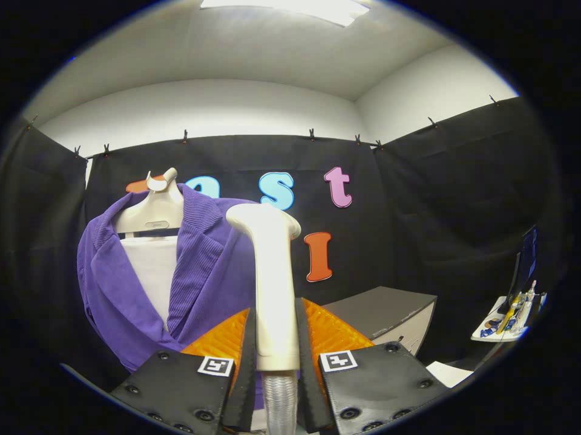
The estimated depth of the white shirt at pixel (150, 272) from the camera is 0.3m.
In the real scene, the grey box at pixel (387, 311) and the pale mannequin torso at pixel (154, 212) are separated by 0.8m, point to point.
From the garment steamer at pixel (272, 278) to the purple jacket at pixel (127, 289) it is 0.3m.
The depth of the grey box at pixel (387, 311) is 0.6m.
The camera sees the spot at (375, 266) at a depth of 1.2m.
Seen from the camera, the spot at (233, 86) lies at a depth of 1.8m.
